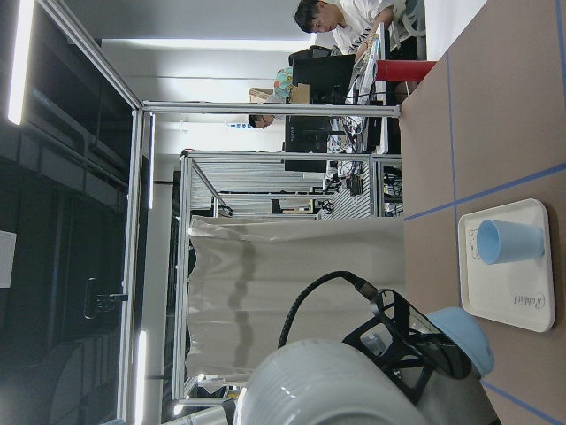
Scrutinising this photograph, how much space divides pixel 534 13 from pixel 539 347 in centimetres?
56.9

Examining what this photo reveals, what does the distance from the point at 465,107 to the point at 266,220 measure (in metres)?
1.23

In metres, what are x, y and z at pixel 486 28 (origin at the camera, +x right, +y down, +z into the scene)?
(0.427, -0.384, 0.858)

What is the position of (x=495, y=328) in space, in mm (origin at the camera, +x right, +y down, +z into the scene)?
(424, 236, 818)

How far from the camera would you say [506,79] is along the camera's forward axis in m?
0.79

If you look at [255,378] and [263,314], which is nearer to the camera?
[255,378]

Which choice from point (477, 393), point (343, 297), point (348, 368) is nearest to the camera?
point (348, 368)

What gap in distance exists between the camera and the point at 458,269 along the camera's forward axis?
3.231 feet

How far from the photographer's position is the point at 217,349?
6.294ft

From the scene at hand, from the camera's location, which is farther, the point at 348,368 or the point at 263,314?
the point at 263,314

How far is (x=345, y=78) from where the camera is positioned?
2.21 meters

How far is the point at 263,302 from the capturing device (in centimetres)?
192.8

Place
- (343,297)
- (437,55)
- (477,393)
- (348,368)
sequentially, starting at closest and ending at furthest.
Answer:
1. (348,368)
2. (477,393)
3. (437,55)
4. (343,297)

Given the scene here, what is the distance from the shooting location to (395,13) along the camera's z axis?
2.37 metres

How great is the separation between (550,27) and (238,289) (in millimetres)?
1589

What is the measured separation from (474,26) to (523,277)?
56.6cm

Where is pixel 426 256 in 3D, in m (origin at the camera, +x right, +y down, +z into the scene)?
(0.414, 0.131, 1.187)

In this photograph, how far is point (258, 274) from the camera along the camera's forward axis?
196.4 centimetres

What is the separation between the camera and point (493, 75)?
837 mm

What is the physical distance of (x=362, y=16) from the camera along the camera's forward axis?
2.44 meters

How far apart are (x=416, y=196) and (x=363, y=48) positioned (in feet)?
4.63

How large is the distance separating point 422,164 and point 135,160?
92.8cm
